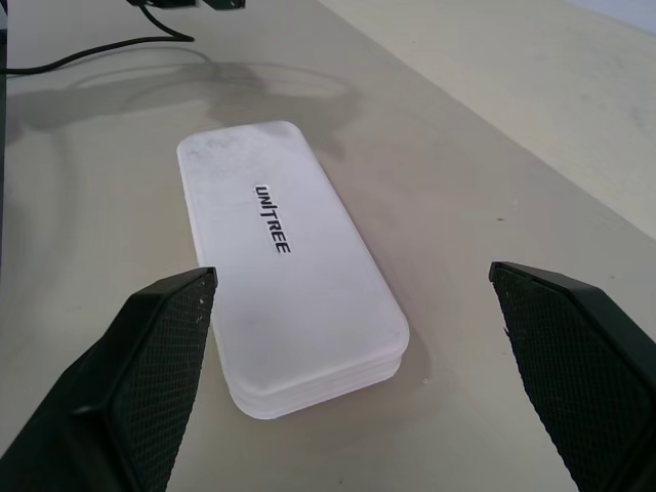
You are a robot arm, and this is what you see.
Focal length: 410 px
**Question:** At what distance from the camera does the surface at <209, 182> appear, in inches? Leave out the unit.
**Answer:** 9.2

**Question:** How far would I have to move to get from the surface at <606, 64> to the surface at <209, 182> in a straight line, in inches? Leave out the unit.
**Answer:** 19.2

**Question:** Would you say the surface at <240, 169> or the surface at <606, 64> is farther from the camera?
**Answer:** surface at <606, 64>

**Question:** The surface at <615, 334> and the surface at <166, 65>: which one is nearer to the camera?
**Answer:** surface at <615, 334>

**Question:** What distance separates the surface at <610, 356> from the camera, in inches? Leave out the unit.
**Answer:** 2.5

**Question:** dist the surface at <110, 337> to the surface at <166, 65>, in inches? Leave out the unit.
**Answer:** 15.0

